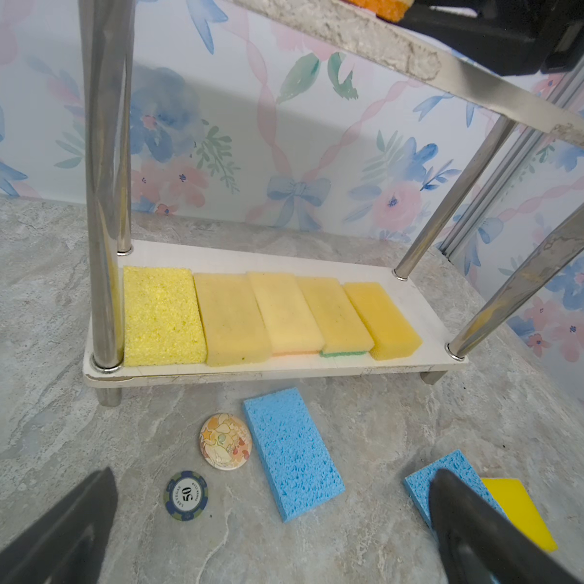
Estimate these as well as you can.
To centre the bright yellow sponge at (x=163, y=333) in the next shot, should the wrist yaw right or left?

Left

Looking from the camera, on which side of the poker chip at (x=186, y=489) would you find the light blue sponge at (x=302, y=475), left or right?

Right

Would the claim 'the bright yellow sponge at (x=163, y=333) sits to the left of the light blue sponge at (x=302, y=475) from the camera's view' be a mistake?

No

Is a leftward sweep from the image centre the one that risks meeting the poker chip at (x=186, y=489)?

Yes

